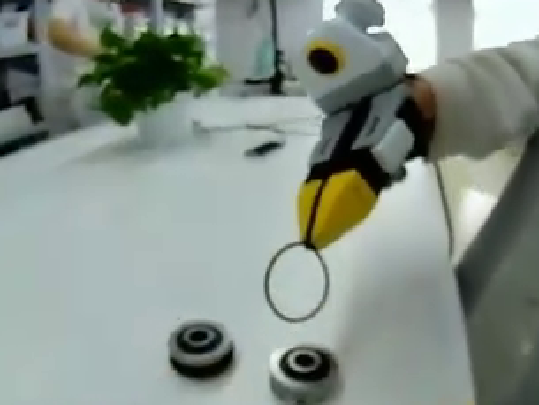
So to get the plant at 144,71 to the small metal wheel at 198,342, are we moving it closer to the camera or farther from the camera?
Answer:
closer
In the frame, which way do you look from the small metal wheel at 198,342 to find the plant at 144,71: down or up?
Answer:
up
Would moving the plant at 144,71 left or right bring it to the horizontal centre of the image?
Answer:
right
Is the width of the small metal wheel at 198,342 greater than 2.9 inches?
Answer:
No.
